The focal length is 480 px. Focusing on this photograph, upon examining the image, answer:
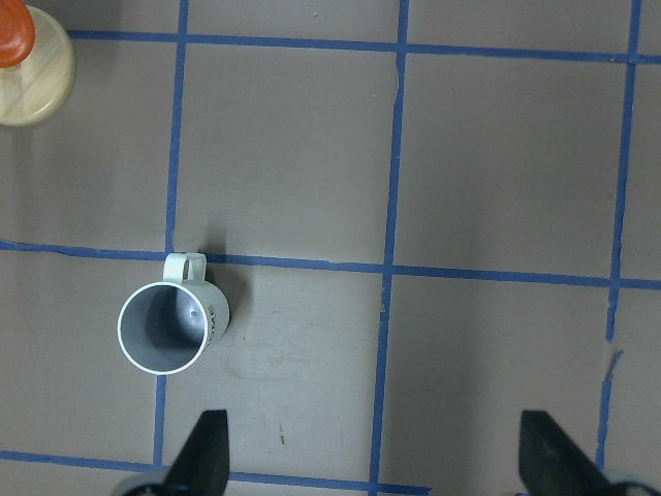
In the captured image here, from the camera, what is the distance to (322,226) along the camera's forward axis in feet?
1.71

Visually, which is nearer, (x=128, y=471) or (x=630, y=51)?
(x=630, y=51)

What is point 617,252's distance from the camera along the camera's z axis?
508 millimetres

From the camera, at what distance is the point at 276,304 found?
52.6cm

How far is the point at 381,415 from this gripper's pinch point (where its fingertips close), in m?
0.39

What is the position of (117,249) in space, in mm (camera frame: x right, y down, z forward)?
(-243, 3, 532)

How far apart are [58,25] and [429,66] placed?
0.39 meters

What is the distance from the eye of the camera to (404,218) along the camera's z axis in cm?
51.7

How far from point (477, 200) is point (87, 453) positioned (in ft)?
1.70

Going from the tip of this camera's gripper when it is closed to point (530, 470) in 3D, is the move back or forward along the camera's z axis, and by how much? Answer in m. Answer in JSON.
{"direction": "back", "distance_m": 0.023}

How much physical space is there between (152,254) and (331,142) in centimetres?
23.4

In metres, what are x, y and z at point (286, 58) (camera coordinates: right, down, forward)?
(-0.053, -0.205, 0.518)

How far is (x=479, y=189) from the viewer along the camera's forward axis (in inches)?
20.18

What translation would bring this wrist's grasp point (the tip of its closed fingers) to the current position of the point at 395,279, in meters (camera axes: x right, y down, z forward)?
(0.053, -0.023, 0.358)

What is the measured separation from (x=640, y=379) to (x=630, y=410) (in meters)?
0.04

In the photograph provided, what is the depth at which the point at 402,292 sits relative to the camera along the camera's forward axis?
51.9 centimetres

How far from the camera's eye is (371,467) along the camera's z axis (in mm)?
525

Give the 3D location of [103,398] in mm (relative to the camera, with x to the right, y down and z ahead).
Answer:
(-260, 170, 537)

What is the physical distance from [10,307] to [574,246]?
627 mm

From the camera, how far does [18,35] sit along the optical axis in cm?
44.5

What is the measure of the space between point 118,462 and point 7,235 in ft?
0.94

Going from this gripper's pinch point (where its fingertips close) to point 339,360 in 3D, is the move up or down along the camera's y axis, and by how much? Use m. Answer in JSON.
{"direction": "down", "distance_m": 0.065}

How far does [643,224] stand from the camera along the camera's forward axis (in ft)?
1.66
